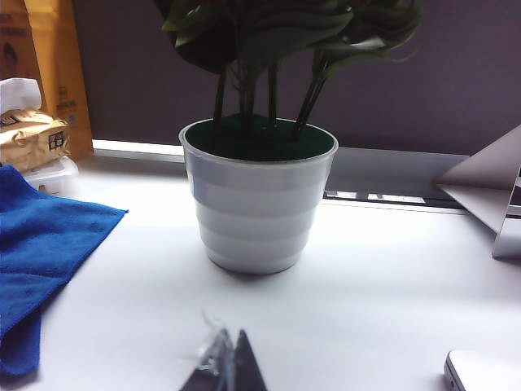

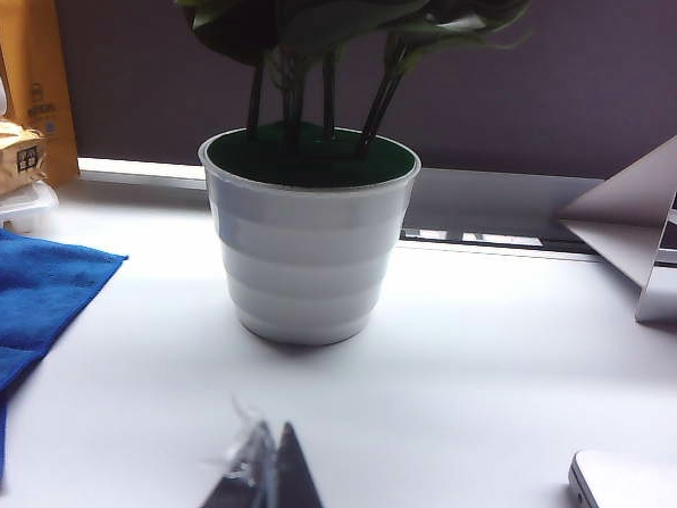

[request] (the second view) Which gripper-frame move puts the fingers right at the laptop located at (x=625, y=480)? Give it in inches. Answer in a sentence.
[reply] Shift 6.5 inches right, 6.3 inches down and 4.3 inches forward.
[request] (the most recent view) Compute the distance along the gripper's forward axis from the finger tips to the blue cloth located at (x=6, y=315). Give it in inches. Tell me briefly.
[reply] 9.6 inches.
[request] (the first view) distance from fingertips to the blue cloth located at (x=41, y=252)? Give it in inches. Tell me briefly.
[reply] roughly 14.5 inches
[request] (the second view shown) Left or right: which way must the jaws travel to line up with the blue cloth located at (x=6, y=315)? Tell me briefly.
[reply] From what I can see, left.
